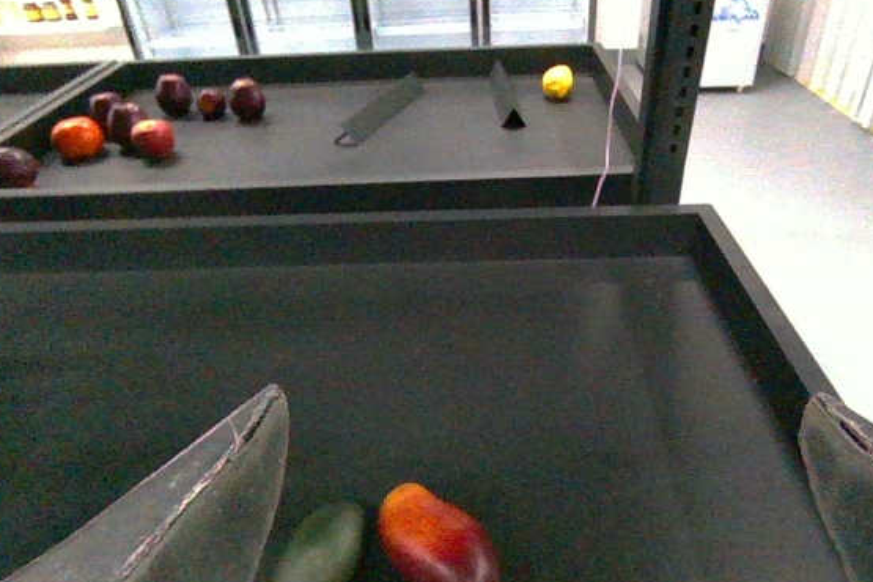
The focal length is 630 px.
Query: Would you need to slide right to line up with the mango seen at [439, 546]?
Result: No
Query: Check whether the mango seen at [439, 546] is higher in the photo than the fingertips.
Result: No
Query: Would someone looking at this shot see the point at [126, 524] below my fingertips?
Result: Yes
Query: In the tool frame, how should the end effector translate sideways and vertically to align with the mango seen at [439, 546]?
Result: Left: 4.8 centimeters; down: 33.5 centimeters
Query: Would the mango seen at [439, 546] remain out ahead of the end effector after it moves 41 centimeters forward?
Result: No
